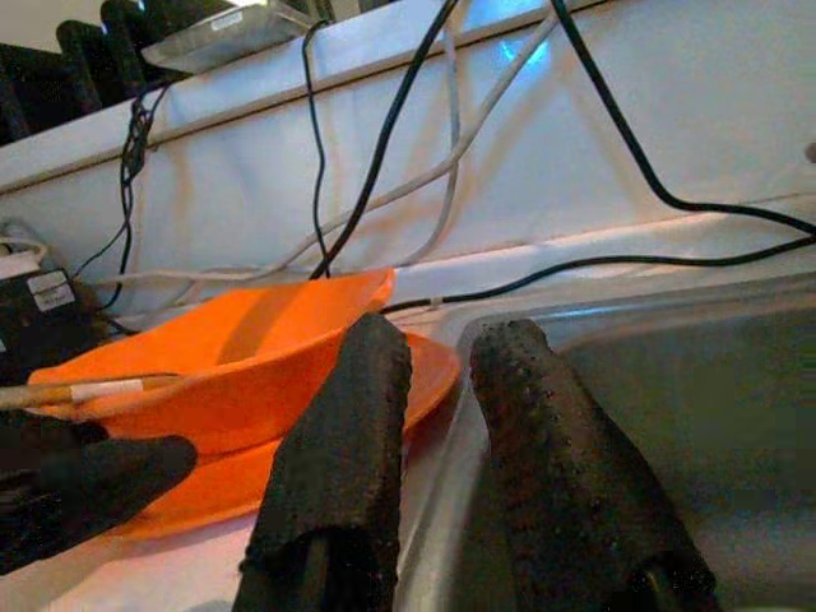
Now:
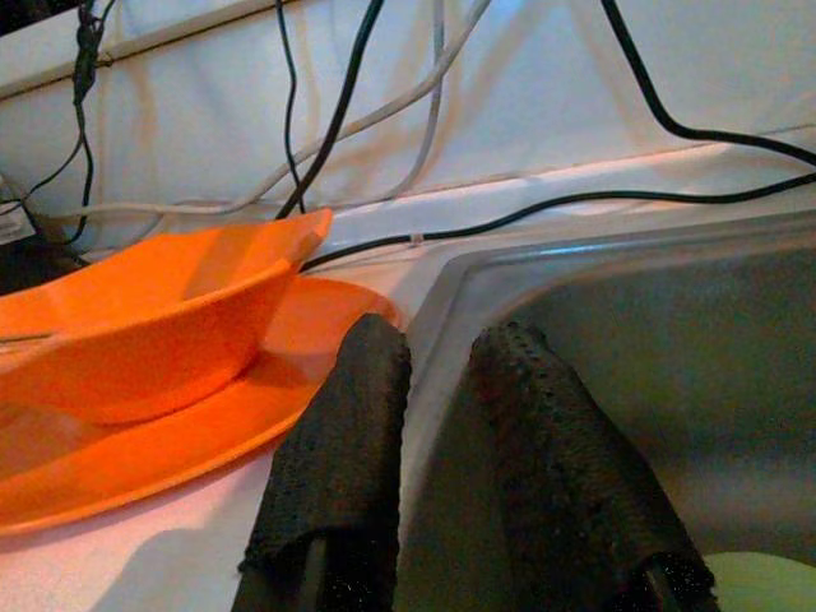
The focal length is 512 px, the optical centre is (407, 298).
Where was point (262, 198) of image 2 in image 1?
[289, 265]
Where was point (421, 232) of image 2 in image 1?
[440, 296]
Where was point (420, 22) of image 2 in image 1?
[436, 109]
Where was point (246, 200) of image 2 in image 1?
[274, 268]
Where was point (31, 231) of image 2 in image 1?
[71, 298]
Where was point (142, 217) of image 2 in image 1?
[174, 283]
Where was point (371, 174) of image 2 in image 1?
[392, 242]
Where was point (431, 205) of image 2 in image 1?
[448, 271]
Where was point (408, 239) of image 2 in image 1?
[428, 302]
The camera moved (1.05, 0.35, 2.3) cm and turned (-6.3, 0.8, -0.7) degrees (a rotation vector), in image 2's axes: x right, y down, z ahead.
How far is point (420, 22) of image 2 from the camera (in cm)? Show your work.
Same point in image 1: (436, 109)
Lens distortion: small
Corrected for the turn = (436, 109) rotated by (6.3, -0.8, 0.7) degrees = (433, 43)
Disparity in y = 43 − 22 = 21 px
Pixels from centre = 43 − 298 = -255 px
Depth = (focal length × move down − pixels from centre × move ahead) / disparity = (512 × 0.35 − (-255) × 2.3) / 21 = (179.2 − (-586.5)) / 21 = 765.7 / 21 = 36.5 cm
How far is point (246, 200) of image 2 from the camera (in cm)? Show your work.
Same point in image 1: (274, 268)
Lens distortion: small
Corrected for the turn = (274, 268) rotated by (6.3, -0.8, 0.7) degrees = (265, 209)
Disparity in x = 265 − 246 = 19 px
Pixels from centre = 265 − 407 = -142 px
Depth = (focal length × move right − pixels from centre × move ahead) / disparity = (512 × 1.05 − (-142) × 2.3) / 19 = (537.6 − (-326.6)) / 19 = 864.2 / 19 = 45.5 cm
